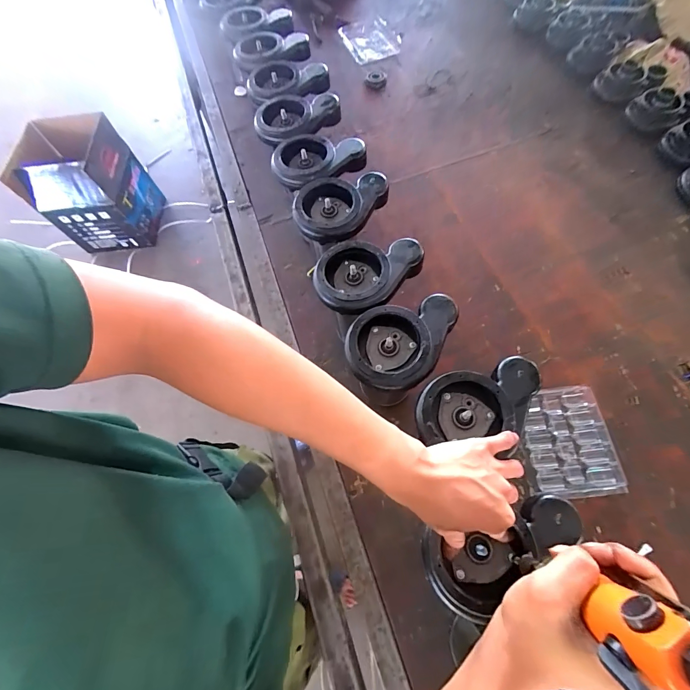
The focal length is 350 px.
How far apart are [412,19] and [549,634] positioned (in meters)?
1.657

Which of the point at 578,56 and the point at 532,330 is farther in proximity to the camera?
the point at 578,56

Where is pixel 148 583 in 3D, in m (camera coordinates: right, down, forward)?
(-0.136, 0.166, 0.248)

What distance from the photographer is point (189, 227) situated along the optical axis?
6.268 feet

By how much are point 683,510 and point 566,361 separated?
0.271m

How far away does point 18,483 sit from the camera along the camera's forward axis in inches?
7.73

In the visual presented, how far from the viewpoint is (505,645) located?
239 millimetres

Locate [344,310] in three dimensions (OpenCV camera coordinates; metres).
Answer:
(0.000, -0.050, 0.510)

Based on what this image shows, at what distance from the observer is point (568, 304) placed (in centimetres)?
67.6

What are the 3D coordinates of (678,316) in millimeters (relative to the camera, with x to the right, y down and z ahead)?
(639, -54, 640)

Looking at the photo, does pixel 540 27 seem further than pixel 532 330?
Yes

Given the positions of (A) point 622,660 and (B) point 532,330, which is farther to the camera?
(B) point 532,330

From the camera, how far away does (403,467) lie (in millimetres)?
292

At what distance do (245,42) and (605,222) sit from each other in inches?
35.43

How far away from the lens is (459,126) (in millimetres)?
904

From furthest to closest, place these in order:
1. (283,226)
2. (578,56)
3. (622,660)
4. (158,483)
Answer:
(578,56) → (283,226) → (158,483) → (622,660)

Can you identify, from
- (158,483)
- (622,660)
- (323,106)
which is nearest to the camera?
(622,660)

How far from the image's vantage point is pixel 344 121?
2.922 ft

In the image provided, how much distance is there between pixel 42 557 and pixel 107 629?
6.3 centimetres

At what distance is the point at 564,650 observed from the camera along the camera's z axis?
8.42 inches

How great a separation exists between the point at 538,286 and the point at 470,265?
14.2cm

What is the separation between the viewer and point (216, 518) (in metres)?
0.343

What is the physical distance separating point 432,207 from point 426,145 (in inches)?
8.09
